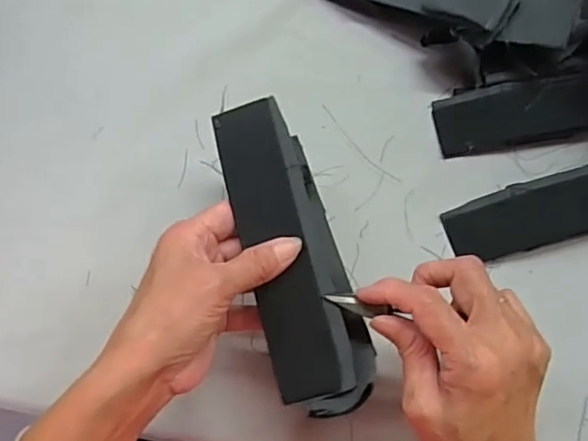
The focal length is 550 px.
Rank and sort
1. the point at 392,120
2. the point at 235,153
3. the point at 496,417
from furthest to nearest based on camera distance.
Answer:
the point at 392,120, the point at 235,153, the point at 496,417

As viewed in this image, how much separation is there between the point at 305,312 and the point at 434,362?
0.250 feet

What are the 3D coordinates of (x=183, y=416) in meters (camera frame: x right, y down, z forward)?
(-0.077, 0.137, 0.374)

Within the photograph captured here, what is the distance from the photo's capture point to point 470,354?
0.261m

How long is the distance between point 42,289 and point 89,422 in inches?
6.34

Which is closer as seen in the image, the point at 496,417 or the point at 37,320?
the point at 496,417

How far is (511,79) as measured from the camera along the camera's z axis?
0.416 metres

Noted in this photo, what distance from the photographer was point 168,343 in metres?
0.269

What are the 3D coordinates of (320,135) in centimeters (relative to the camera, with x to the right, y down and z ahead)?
(2.1, -6.3, 42.3)

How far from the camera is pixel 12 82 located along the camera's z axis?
0.434m

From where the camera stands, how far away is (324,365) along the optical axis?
0.995ft

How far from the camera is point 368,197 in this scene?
0.410 metres

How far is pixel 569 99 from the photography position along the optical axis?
1.342 feet

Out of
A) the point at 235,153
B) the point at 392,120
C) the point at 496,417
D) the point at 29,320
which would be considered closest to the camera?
the point at 496,417

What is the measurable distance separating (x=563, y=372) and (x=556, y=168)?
14.7 cm

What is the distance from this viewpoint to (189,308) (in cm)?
27.4

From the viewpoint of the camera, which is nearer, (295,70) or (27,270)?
(27,270)

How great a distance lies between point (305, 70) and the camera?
43.9cm

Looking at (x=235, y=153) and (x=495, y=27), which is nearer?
(x=235, y=153)

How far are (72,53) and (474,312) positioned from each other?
0.356 m

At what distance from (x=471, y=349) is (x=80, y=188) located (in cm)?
29.8

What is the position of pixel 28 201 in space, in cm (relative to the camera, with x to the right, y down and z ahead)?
(-19.4, -1.3, 40.6)

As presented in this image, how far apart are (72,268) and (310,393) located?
202 mm
